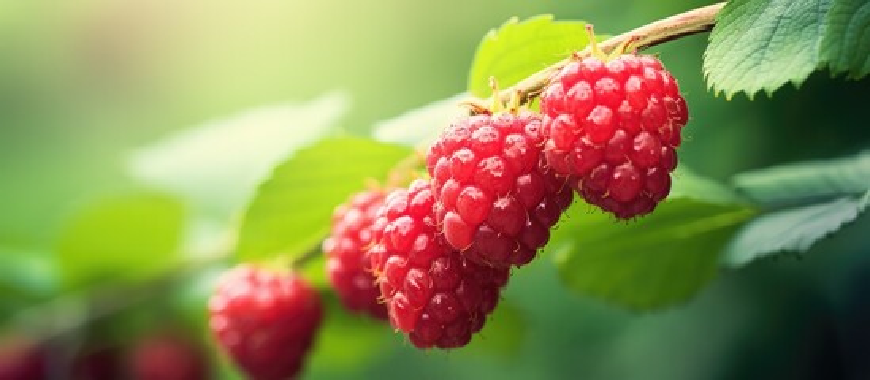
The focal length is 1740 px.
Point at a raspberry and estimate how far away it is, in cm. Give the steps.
Pixel: (428, 274)
Opposite edges: (387, 197), (466, 344)
Span in the image = sqrt((466 - 387)^2 + (344 - 197)^2) = 167 px
True span: about 2.4 cm
Depth = focal length * true span / span in the image = 1740 * 2.4 / 167 = 25.0 cm
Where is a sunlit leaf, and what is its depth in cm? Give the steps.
Pixel: (235, 151)
Opposite edges: (148, 184), (349, 105)
Span in the image = sqrt((349 - 148)^2 + (184 - 105)^2) = 216 px
True span: about 5.1 cm
Depth = focal length * true span / span in the image = 1740 * 5.1 / 216 = 41.1 cm
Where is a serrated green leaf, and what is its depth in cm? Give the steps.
Pixel: (650, 247)
Opposite edges: (560, 274), (753, 212)
Span in the image = sqrt((753 - 560)^2 + (274 - 212)^2) = 203 px
True span: about 3.5 cm
Depth = focal length * true span / span in the image = 1740 * 3.5 / 203 = 30.0 cm
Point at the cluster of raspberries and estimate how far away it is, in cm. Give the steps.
Pixel: (504, 197)
Opposite edges: (346, 301), (675, 83)
Span in the image = sqrt((675 - 346)^2 + (301 - 83)^2) = 395 px
True span: about 5.4 cm
Depth = focal length * true span / span in the image = 1740 * 5.4 / 395 = 23.8 cm
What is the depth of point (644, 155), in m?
0.227
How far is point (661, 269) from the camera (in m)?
0.310
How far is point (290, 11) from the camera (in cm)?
53.9
